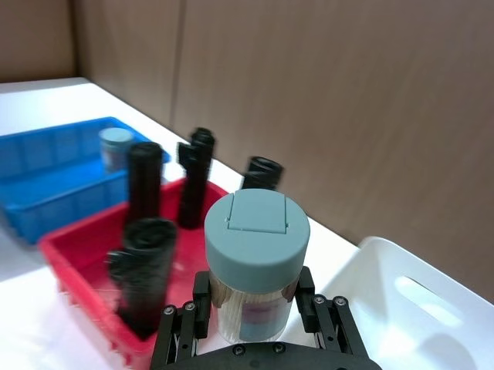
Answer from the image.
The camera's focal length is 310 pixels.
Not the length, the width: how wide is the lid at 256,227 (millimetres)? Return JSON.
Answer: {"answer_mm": 42}
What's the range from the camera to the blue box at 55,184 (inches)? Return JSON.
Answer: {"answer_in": 19.6}
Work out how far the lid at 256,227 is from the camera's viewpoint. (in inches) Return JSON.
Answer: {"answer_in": 5.1}
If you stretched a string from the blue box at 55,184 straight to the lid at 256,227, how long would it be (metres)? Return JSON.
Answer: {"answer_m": 0.485}
